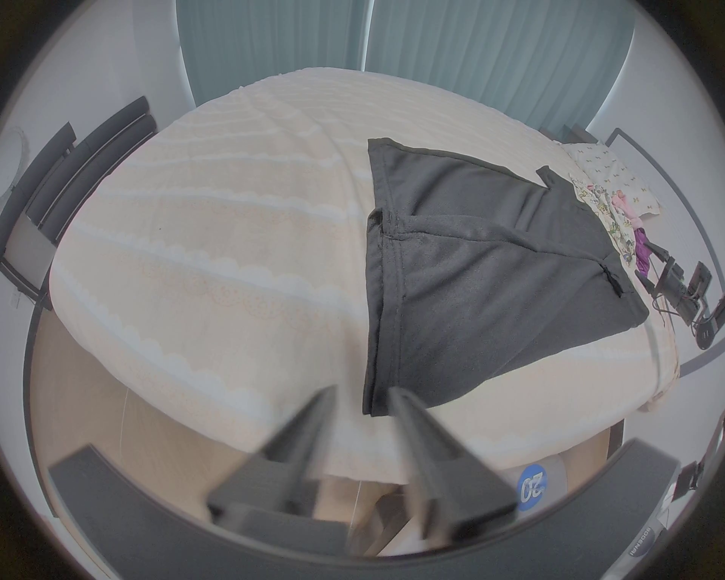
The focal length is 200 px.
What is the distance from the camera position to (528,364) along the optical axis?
0.378 ft

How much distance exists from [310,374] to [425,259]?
109 millimetres

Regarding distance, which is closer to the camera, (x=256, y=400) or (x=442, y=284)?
(x=256, y=400)

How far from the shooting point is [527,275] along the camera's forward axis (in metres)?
0.146

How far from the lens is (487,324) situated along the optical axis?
12.3 cm

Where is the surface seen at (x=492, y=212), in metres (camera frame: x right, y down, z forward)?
(0.147, -0.088, 0.187)

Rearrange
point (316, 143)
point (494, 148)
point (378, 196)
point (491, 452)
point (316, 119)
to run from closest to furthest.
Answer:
point (491, 452), point (378, 196), point (316, 143), point (316, 119), point (494, 148)

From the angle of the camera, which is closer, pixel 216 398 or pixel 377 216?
pixel 216 398

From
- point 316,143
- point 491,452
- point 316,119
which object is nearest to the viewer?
point 491,452

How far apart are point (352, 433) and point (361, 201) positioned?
0.181 meters

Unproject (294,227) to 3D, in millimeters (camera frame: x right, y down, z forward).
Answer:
(-55, -52, 151)

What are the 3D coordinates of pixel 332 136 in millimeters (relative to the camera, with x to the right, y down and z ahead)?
(-42, -220, 234)

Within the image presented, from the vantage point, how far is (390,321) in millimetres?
118

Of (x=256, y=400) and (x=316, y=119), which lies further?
(x=316, y=119)

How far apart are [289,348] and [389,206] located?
0.142m

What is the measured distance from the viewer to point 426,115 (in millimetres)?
345

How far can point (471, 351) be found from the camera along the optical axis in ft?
0.375

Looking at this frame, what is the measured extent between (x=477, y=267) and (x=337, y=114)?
359mm

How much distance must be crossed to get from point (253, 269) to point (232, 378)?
0.075m

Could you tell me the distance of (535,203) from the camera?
0.222 meters

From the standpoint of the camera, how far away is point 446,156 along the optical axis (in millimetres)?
234

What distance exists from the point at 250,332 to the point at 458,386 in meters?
0.132

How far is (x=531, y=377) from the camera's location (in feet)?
0.364
